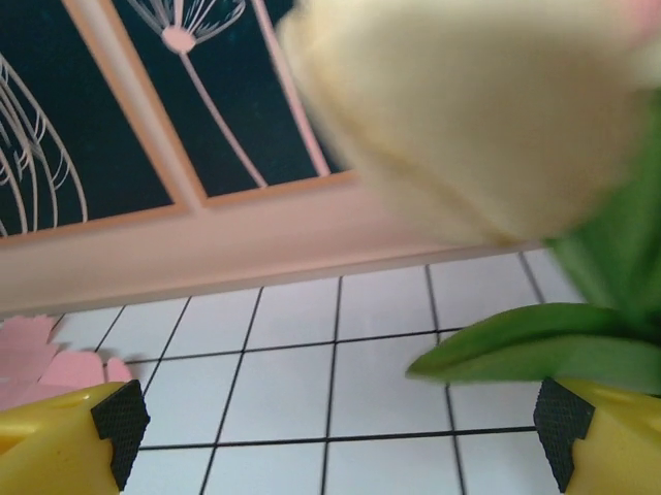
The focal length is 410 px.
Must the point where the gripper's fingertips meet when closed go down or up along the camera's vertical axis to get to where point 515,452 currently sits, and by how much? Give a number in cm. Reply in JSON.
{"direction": "down", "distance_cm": 10.8}

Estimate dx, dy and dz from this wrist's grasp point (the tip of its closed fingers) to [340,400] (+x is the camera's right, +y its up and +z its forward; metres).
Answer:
(0.007, -0.095, 0.261)

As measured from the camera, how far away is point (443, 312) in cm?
40.2

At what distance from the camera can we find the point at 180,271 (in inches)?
21.64

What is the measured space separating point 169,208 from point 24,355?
0.858ft

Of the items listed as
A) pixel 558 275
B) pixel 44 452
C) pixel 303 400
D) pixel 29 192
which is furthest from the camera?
pixel 29 192

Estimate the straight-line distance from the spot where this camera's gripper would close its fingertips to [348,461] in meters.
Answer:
0.25

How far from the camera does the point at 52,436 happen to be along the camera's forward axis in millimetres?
66

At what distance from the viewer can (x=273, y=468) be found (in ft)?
1.05

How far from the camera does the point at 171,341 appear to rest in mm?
468

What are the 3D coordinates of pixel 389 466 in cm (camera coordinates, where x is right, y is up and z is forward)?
(4.4, -16.0, 30.1)

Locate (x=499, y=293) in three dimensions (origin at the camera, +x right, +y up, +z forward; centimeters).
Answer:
(16.8, -4.1, 40.4)

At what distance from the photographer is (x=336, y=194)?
1.511ft

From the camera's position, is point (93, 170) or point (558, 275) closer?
point (558, 275)

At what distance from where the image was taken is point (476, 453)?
0.961 feet

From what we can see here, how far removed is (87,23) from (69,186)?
0.641 ft

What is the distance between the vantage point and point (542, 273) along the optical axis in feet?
1.34

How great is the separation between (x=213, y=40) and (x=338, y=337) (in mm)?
306

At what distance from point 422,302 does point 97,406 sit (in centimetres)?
37.1

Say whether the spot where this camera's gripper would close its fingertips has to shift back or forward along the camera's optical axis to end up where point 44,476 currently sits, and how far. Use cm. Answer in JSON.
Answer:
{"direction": "back", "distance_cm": 3.0}

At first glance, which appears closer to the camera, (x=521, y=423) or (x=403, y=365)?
(x=521, y=423)

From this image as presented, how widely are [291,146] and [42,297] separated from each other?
46.3 centimetres

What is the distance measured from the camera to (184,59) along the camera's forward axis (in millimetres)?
386

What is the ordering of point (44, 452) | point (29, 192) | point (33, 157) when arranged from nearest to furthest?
point (44, 452) → point (33, 157) → point (29, 192)

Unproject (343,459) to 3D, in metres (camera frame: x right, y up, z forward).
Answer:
(0.010, -0.161, 0.313)

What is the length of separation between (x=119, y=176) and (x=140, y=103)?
0.10 metres

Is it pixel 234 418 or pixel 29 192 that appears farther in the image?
pixel 29 192
